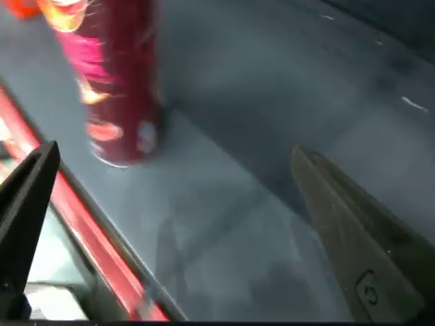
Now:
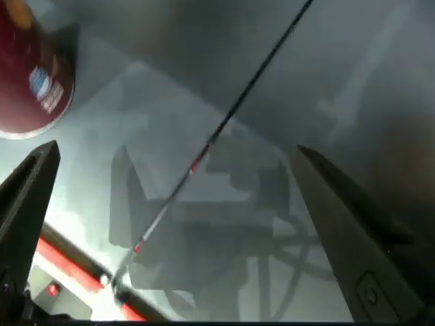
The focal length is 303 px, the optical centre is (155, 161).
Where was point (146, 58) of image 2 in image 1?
[214, 136]
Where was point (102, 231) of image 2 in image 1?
[152, 248]
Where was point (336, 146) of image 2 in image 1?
hidden
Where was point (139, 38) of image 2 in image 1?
[212, 122]
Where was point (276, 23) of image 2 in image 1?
[317, 134]
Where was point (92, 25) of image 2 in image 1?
[181, 107]
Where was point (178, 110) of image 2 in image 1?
[230, 176]
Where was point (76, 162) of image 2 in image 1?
[145, 193]
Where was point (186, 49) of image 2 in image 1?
[244, 136]
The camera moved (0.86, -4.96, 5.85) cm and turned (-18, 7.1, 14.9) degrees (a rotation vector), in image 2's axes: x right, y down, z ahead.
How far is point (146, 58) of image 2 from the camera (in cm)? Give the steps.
In image 1: (214, 136)
Lens distortion: small
Without the rotation = (214, 136) rotated by (18, -7.1, -14.9) degrees = (157, 25)
Disparity in y = 25 - 58 = -33 px
Pixels from centre = 25 - 161 = -136 px
Depth = (focal length · move down - pixels from centre · move ahead) / disparity = (303 · (-4.96) - (-136) · 5.85) / (-33) = (-1502.88 - (-795.6)) / (-33) = -707.28 / (-33) = 21.4 cm
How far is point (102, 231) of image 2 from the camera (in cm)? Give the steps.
In image 1: (152, 248)
Lens distortion: small
Without the rotation = (152, 248) rotated by (18, -7.1, -14.9) degrees = (125, 154)
Disparity in y = 154 - 231 = -77 px
Pixels from centre = 154 - 161 = -7 px
Depth = (focal length · move down - pixels from centre · move ahead) / disparity = (303 · (-4.96) - (-7) · 5.85) / (-77) = (-1502.88 - (-40.95)) / (-77) = -1461.93 / (-77) = 19.0 cm
